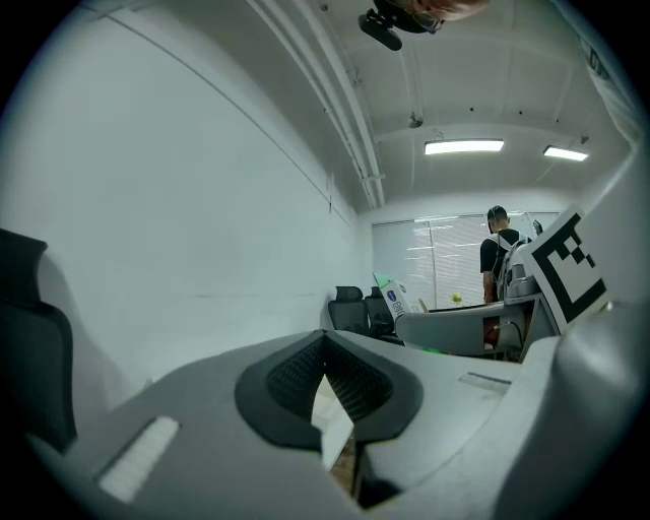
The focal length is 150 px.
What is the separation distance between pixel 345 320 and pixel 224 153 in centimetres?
165.7

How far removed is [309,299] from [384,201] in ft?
7.95

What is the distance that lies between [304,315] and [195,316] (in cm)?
83.9

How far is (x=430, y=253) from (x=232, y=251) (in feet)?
9.73

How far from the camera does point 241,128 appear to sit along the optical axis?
2.227ft

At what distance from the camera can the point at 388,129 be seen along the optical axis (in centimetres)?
195.4

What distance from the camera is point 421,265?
8.245 ft

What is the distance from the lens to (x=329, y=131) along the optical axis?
1.99 metres

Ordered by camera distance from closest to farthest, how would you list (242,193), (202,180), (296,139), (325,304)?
(202,180) → (242,193) → (296,139) → (325,304)

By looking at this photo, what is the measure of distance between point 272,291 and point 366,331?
120.2 centimetres

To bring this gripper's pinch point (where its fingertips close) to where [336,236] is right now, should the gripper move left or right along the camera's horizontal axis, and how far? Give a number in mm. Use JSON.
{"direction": "right", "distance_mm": 141}

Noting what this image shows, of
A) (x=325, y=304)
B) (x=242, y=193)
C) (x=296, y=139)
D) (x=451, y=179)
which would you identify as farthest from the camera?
(x=451, y=179)

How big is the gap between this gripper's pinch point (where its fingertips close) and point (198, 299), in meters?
0.68

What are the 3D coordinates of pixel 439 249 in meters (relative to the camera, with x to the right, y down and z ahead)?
(2.063, -0.149, 2.404)

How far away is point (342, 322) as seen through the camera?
148.8cm

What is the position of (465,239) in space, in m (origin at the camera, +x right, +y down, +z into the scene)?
(2.543, -0.333, 2.199)

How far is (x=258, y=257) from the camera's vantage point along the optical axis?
0.84 metres

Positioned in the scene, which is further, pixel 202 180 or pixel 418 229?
pixel 418 229

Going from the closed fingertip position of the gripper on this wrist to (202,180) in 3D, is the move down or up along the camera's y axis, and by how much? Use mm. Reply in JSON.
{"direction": "up", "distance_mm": 399}

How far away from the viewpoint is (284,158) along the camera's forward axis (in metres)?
1.07

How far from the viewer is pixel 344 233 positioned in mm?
2272

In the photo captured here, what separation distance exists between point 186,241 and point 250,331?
0.55 m

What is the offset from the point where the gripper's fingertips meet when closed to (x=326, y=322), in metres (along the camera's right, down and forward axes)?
(0.008, 0.654, 1.483)

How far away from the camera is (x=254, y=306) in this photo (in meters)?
0.79

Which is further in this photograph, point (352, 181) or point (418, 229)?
point (352, 181)

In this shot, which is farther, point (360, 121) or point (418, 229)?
point (418, 229)

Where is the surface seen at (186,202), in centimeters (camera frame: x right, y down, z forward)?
(-56.5, -22.4, 48.0)
